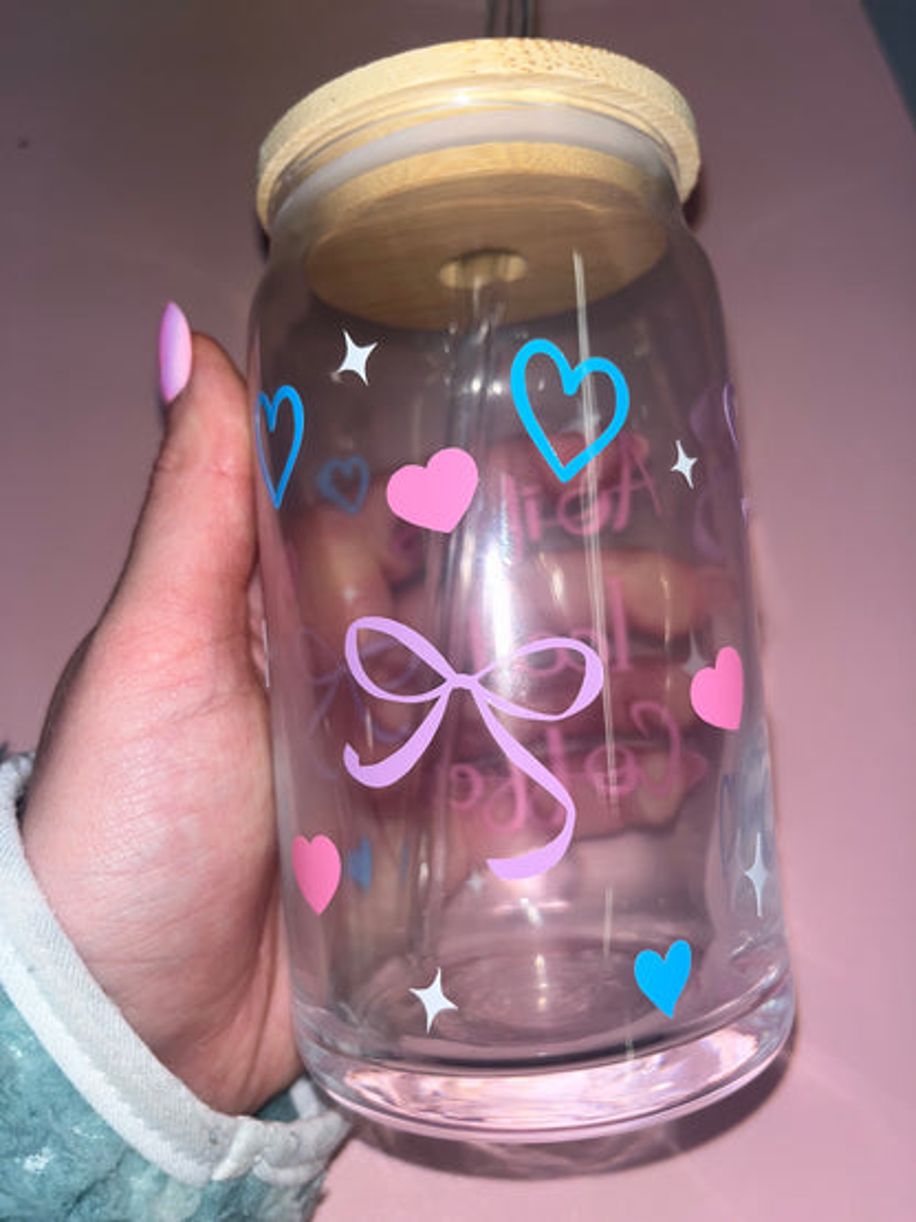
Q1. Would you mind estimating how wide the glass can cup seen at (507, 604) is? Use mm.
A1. I'd put it at 69 mm.

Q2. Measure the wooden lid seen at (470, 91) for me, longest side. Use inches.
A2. Probably 2.2 in.

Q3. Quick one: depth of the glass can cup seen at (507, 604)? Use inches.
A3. Maybe 10.6 in.

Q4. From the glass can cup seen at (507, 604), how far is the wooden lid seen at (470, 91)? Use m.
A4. Close to 0.072 m.

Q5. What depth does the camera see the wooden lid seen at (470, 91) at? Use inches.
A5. Somewhere near 10.5 in.

